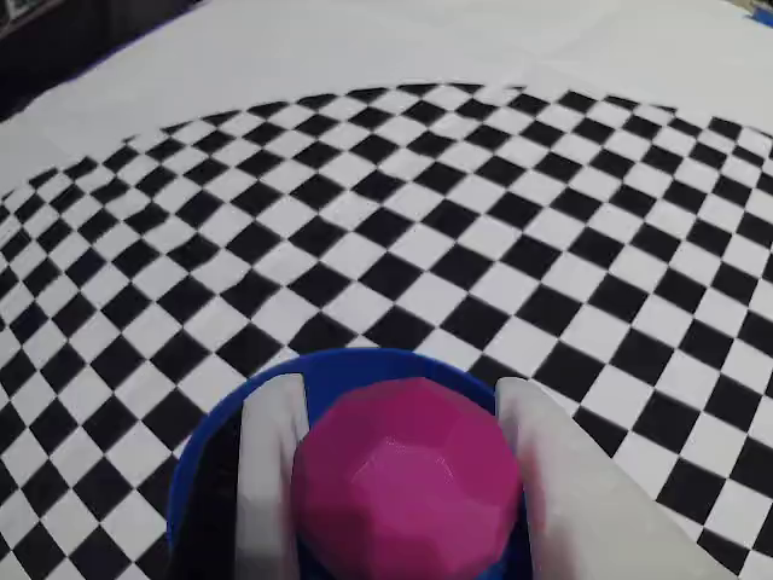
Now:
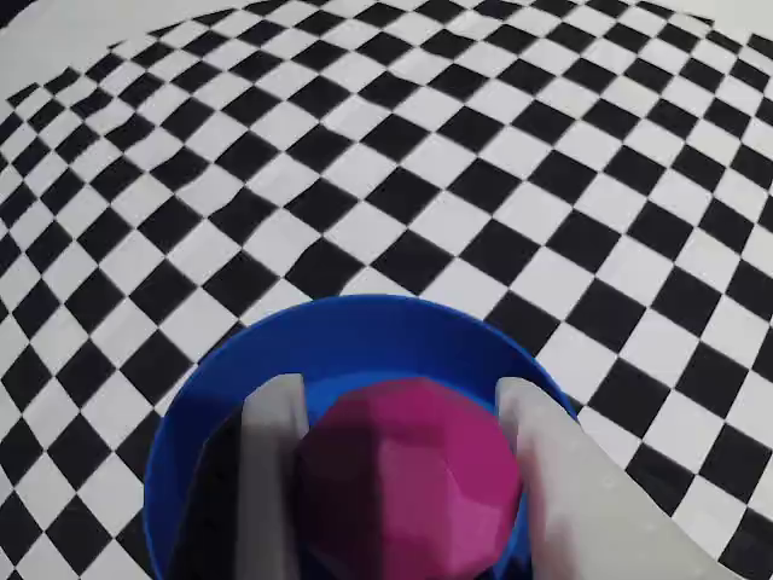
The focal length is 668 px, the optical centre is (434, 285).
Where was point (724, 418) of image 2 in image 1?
[678, 453]
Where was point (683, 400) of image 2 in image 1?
[639, 439]
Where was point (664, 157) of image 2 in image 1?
[624, 235]
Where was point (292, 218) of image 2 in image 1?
[294, 295]
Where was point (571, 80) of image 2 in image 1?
[541, 173]
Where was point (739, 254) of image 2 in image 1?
[692, 314]
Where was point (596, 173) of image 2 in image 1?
[560, 252]
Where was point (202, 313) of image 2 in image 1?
[215, 375]
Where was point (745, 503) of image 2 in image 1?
[701, 524]
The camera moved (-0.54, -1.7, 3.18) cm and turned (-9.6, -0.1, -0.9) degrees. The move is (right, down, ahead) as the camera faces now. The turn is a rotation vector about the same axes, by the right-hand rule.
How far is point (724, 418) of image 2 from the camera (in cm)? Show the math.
Match in image 1: (678, 453)
Lens distortion: too large to triangulate
Estimated depth ≈ 18.2 cm
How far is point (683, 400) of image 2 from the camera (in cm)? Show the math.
Match in image 1: (639, 439)
Lens distortion: too large to triangulate
Estimated depth ≈ 18.6 cm
